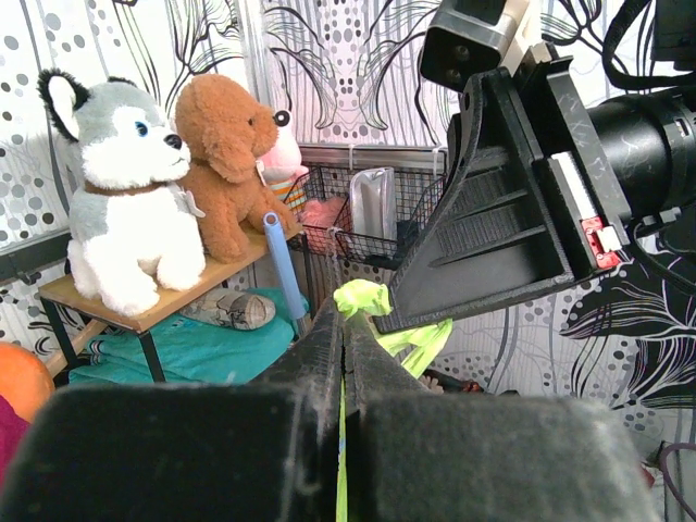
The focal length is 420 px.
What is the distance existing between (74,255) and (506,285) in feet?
1.552

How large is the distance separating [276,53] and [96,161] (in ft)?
1.590

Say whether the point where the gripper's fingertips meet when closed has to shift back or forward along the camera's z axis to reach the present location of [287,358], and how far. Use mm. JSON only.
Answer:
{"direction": "back", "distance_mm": 55}

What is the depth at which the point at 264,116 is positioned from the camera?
540 millimetres

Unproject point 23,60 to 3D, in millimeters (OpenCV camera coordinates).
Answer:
(-389, -249, 501)

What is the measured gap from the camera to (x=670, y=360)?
24.87 inches

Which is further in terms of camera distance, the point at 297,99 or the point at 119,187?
the point at 297,99

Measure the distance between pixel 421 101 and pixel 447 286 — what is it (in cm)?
56.8

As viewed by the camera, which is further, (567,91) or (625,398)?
(625,398)

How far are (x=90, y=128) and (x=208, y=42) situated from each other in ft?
1.321

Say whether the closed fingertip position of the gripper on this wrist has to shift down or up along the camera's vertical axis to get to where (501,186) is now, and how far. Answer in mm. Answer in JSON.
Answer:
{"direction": "up", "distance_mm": 50}

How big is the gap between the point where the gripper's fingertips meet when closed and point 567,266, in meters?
0.090

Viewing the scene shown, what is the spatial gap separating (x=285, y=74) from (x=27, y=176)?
17.90 inches

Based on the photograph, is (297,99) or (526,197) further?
(297,99)

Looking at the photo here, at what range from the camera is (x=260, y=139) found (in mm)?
536

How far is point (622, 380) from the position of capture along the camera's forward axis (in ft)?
2.248

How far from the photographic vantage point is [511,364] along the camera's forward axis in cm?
79.1

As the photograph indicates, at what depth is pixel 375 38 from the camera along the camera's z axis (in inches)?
25.98

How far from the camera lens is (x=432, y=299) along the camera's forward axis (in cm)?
16.8

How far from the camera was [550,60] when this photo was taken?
164 millimetres

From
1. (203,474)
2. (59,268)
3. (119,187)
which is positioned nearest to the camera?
(203,474)

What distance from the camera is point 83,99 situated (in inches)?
15.43

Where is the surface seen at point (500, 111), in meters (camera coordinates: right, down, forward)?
(0.065, -0.066, 0.178)

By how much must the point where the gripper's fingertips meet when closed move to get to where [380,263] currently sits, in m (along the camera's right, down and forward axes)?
(0.051, -0.022, 0.506)

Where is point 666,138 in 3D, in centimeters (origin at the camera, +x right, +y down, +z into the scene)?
(12.8, -5.2, 16.8)

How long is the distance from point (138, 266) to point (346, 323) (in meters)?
0.410

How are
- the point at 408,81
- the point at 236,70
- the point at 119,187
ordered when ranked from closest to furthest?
the point at 119,187 → the point at 408,81 → the point at 236,70
